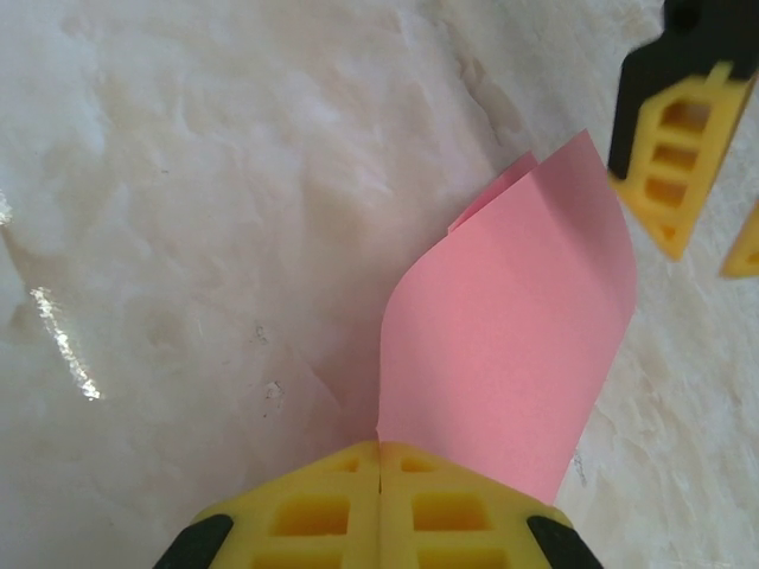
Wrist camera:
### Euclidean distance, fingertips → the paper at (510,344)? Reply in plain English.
The paper at (510,344) is located 0.090 meters from the end effector's fingertips.

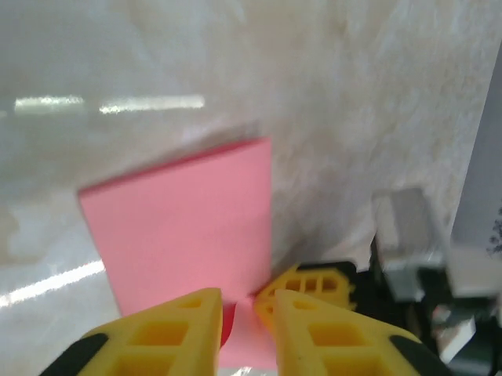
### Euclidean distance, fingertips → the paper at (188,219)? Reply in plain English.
The paper at (188,219) is located 0.069 meters from the end effector's fingertips.

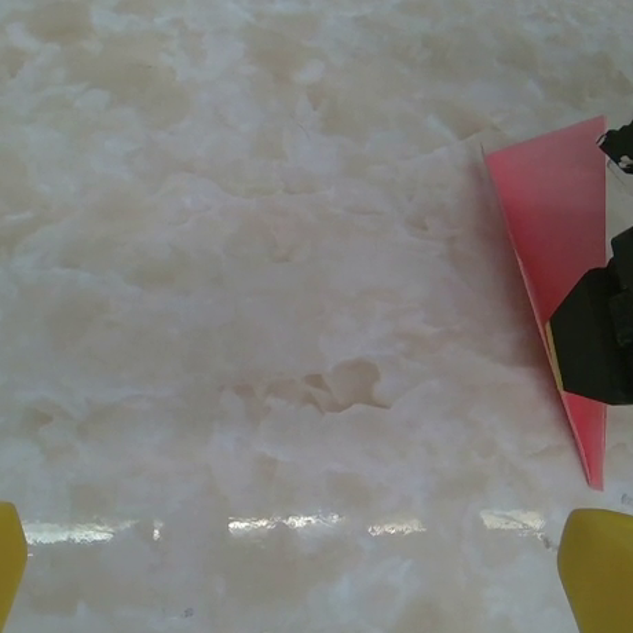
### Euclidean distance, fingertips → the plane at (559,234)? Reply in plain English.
The plane at (559,234) is located 0.264 meters from the end effector's fingertips.

